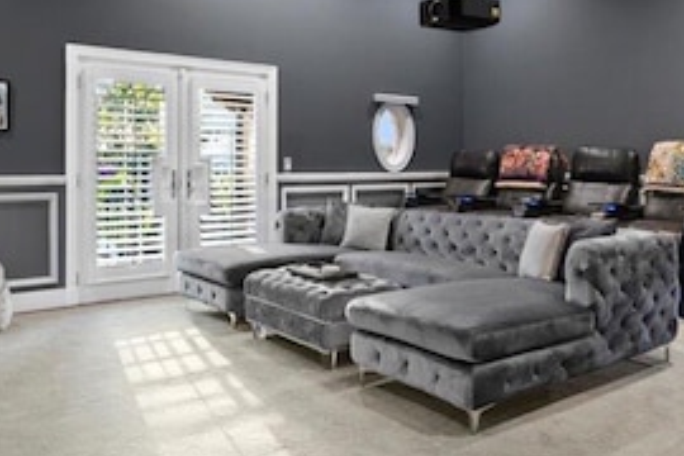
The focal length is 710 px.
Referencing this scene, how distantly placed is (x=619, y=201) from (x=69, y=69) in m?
4.73

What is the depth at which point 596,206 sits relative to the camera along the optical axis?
6.24 metres

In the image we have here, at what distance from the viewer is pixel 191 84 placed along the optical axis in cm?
621

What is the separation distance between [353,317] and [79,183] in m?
3.05

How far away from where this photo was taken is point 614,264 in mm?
3601

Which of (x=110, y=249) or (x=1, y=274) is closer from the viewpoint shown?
(x=1, y=274)

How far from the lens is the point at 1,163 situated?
541cm

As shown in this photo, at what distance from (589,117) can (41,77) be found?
4984 millimetres

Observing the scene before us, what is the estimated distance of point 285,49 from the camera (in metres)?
6.82

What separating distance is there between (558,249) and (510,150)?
10.8ft

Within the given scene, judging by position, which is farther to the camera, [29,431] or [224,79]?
[224,79]

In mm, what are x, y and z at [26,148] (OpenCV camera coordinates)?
(-2378, -633, 5490)

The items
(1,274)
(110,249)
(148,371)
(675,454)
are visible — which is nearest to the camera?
(675,454)

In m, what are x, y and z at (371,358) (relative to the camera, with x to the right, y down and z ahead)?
(0.16, 0.64, 3.61)

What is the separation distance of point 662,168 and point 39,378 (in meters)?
4.85

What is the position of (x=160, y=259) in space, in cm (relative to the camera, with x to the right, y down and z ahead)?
(-152, 24, 617)

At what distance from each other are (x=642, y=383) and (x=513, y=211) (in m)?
3.14

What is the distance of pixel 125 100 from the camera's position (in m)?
5.87

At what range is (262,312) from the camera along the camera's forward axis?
4503 mm

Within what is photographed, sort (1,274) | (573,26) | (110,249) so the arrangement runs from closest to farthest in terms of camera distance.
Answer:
(1,274), (110,249), (573,26)

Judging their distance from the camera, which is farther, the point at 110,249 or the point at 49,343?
the point at 110,249

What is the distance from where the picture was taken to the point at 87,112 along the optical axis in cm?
568

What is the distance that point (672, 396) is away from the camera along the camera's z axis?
11.6ft
